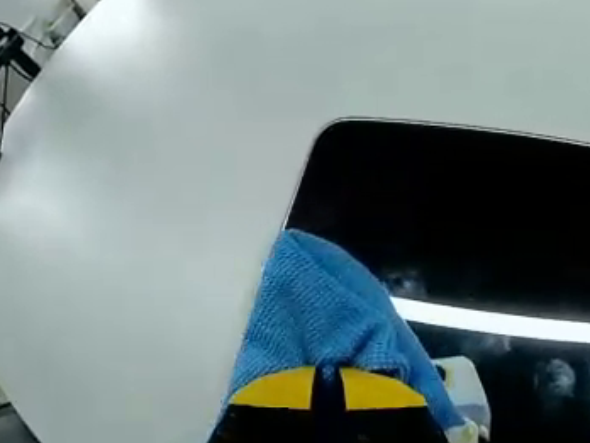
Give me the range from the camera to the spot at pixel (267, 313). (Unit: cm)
11.5cm
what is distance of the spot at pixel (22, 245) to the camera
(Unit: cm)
26.7cm
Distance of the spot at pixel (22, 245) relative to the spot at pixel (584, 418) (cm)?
41.2cm
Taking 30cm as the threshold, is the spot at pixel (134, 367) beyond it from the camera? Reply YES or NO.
NO
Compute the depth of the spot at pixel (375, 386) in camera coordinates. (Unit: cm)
9.2cm
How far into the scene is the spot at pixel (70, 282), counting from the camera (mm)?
217mm
